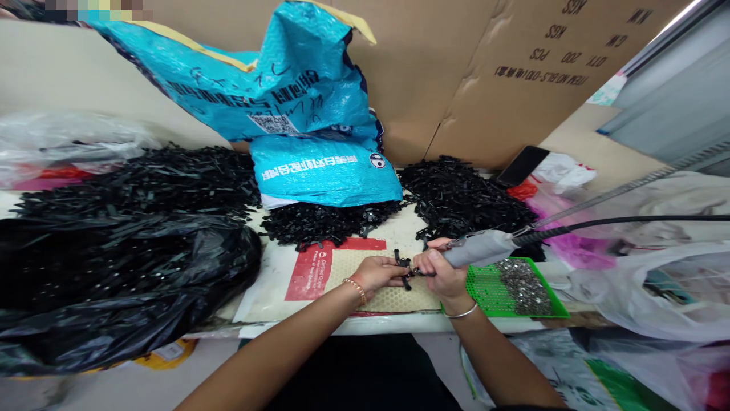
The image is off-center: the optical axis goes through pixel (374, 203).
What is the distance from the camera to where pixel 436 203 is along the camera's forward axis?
0.540 metres

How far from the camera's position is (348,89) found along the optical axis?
0.318m

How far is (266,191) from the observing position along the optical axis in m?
0.420

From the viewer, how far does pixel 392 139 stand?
1.860 feet

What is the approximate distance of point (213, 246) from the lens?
0.286 m

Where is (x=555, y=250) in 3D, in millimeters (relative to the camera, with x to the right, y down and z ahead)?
(452, 155, 445)

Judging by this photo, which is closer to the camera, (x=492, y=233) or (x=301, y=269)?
(x=492, y=233)

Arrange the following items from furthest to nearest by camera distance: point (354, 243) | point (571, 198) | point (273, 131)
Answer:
1. point (571, 198)
2. point (354, 243)
3. point (273, 131)

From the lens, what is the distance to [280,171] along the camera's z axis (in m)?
0.395

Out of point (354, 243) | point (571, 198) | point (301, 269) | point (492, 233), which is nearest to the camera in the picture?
point (492, 233)

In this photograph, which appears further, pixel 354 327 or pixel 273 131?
pixel 273 131

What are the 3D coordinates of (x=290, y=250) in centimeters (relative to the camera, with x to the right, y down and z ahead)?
(-19.8, 14.7, 42.1)

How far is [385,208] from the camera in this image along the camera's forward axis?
0.468 m

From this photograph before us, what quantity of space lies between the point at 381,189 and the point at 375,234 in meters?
0.159

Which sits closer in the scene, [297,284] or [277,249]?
[297,284]

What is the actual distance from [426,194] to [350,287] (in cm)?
41.6

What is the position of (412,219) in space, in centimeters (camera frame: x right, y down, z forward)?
(11.2, 6.5, 52.8)

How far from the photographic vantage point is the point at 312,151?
40.4cm

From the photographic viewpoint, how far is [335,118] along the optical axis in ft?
1.194

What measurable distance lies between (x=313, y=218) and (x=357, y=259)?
0.527ft

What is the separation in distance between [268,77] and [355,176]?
0.793 feet

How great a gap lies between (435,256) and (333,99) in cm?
40.3

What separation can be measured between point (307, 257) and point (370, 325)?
213 millimetres
